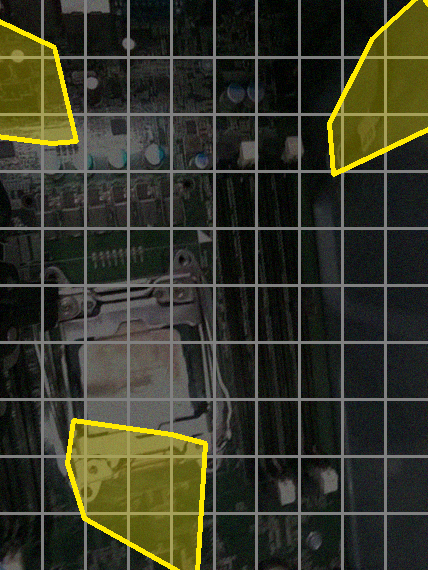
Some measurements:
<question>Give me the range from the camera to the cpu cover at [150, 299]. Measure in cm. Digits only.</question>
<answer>17.4</answer>
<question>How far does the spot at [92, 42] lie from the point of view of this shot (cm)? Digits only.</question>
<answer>15.9</answer>
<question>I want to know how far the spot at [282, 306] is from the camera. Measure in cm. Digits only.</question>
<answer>19.1</answer>
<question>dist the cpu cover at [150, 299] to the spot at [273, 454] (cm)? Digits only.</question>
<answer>9.3</answer>
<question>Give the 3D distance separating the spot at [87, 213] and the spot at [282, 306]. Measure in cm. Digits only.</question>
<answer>9.5</answer>
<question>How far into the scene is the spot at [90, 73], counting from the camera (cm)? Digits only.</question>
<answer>16.2</answer>
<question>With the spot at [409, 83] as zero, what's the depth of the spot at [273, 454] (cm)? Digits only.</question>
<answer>6.5</answer>
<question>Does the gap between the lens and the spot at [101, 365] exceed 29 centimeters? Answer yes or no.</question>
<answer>no</answer>
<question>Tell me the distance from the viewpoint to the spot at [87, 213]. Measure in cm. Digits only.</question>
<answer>16.6</answer>
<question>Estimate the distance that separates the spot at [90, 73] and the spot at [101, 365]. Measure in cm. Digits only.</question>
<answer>11.9</answer>
